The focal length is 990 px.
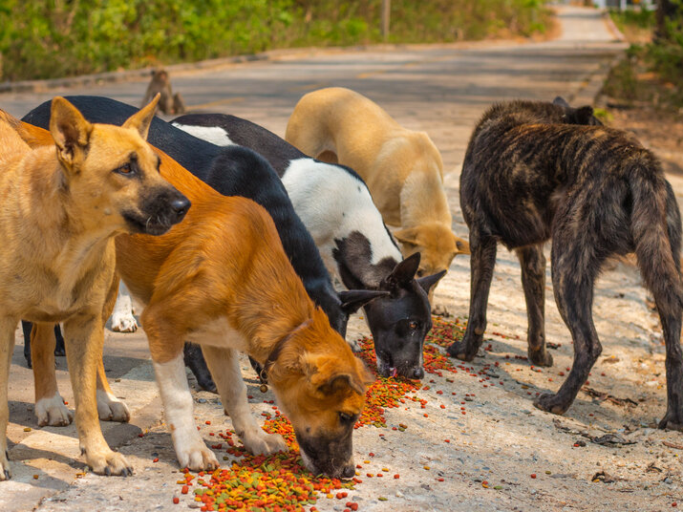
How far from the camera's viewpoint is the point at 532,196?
6600 millimetres

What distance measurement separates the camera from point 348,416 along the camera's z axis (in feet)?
13.9

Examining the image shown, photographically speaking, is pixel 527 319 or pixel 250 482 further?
pixel 527 319

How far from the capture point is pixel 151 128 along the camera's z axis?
5744mm

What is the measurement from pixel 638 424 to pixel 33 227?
4063 millimetres

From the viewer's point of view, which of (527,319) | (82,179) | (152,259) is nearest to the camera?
(82,179)

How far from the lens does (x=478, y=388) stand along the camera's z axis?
6.41 metres

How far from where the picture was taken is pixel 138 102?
1857cm

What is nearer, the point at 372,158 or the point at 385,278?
the point at 385,278

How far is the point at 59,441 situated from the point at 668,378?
3.67 metres

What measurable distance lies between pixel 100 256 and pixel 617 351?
505 cm

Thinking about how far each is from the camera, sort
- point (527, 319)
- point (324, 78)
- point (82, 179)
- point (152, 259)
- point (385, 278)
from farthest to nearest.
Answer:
point (324, 78)
point (527, 319)
point (385, 278)
point (152, 259)
point (82, 179)

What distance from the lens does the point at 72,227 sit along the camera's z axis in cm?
393

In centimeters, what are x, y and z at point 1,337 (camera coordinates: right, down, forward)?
(-141, 34, 407)

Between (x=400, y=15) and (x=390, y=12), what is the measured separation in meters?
0.79

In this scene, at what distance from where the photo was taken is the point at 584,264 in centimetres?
610

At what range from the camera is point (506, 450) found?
17.7 feet

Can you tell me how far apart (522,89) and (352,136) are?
15740mm

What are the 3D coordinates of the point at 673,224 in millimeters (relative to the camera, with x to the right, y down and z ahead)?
(2043, -191, 6119)

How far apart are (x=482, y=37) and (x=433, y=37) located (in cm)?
646

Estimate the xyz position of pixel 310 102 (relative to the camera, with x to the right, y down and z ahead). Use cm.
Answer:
(-29, -145, 935)

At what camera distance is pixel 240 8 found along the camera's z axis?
32427mm
